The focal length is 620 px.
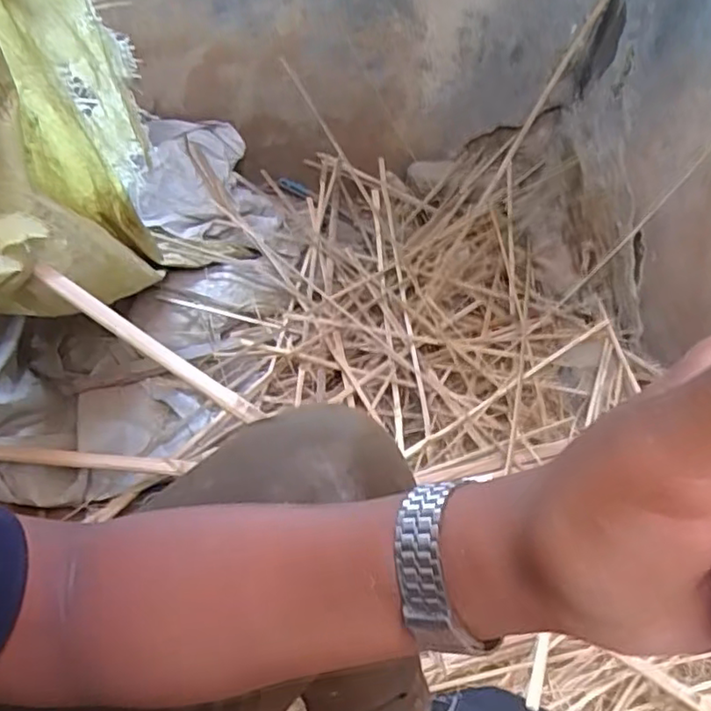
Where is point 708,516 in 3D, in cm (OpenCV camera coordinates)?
(7.4, 3.4, 13.1)

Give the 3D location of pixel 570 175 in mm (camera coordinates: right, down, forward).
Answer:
(504, -420, 1459)

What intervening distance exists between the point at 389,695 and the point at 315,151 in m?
1.20

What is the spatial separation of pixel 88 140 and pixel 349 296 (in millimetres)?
470

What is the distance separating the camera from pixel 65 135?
825 mm

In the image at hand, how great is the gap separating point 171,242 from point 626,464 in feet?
3.57

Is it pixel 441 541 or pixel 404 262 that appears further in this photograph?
pixel 404 262

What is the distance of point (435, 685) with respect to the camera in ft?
2.33

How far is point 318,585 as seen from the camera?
0.733ft

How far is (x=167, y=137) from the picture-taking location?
1255 mm

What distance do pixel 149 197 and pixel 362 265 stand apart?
0.43m

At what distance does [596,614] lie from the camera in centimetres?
16.1

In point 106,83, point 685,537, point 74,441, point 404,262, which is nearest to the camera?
point 685,537

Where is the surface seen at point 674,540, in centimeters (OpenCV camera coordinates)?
(7.0, 4.0, 13.7)

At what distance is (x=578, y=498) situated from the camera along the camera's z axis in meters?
0.15

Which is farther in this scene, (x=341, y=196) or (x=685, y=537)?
(x=341, y=196)

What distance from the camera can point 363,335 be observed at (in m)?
1.05

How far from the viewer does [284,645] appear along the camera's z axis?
23.0 cm

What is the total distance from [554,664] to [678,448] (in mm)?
715

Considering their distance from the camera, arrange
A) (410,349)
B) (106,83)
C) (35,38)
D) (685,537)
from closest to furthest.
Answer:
(685,537), (35,38), (106,83), (410,349)

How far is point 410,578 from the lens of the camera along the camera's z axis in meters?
0.20

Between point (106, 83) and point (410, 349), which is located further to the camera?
point (410, 349)

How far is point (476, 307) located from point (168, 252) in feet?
1.85
